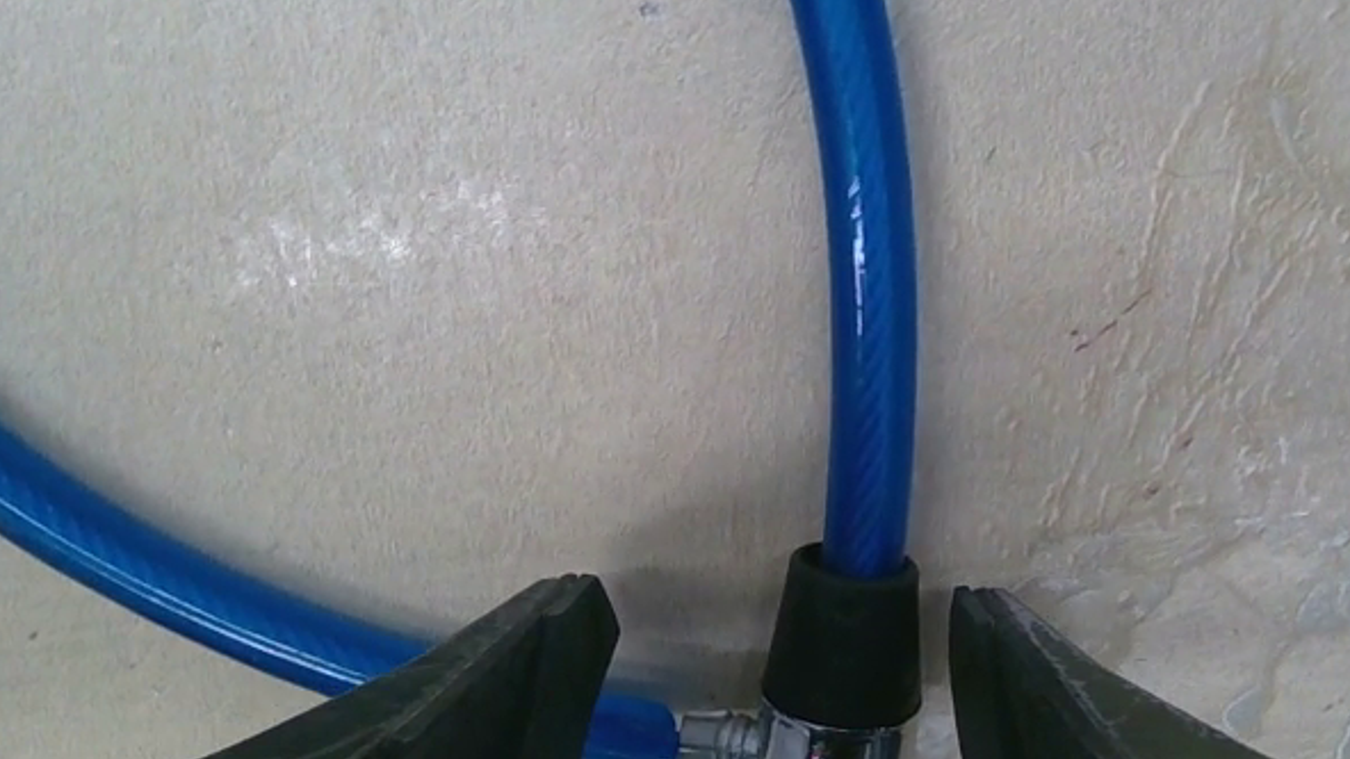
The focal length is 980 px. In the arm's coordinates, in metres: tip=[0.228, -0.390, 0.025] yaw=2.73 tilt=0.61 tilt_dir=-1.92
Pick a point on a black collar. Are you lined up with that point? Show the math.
Black collar: at (854, 630)
Where the gripper would land if lowered straight down: (772, 604)
Gap right in the image ~ 0.013 m
Gap up in the image ~ 0.001 m
Image right, in the arm's axes = (cos(yaw), sin(yaw)) = (cos(2.73), sin(2.73)) = (-0.916, 0.400)
Image up, in the arm's axes = (-sin(yaw), cos(yaw)) = (-0.400, -0.916)
Move = gap right * image right + gap up * image up = 0.013 * (-0.916, 0.400) + 0.001 * (-0.400, -0.916) = (-0.012, 0.004) m
New position = tip + move = (0.228, -0.390) + (-0.012, 0.004) = (0.216, -0.386) m
Distance to move = sqrt((-0.012)**2 + 0.004**2) = 0.013 m
Lined up (within 0.02 m)? 0.013 < 0.02, so yes
